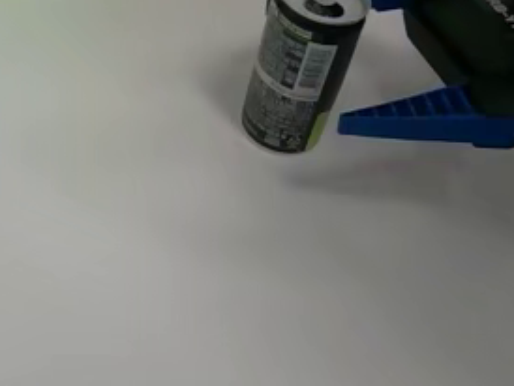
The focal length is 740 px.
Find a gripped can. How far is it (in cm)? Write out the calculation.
Pixel: (312, 30)
Opposite edges: (261, 44), (344, 74)
Size in the image = sqrt((344 - 261)**2 + (74 - 44)**2) = 88 px
Real size ~ 4.9 cm
Distance from the camera = focal length * real size / size in the image = 740 * 4.9 / 88 = 41.2 cm
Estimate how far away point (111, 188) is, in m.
0.40
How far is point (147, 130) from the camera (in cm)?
43.6
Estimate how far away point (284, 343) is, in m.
0.37
